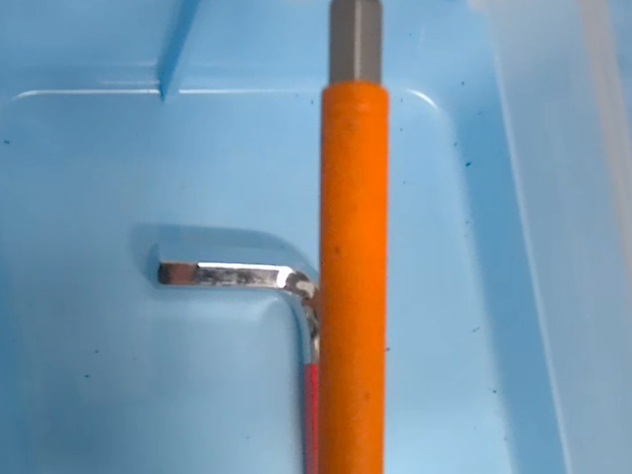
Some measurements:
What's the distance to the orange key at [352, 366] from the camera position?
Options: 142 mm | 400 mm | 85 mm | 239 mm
85 mm

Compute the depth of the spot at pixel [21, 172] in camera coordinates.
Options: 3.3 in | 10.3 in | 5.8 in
5.8 in

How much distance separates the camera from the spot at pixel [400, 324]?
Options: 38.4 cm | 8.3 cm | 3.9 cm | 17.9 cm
17.9 cm

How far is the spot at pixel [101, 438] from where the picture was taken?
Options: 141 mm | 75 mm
141 mm

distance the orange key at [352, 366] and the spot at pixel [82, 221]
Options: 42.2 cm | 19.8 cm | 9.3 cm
9.3 cm

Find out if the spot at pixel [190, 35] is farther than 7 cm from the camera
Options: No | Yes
Yes

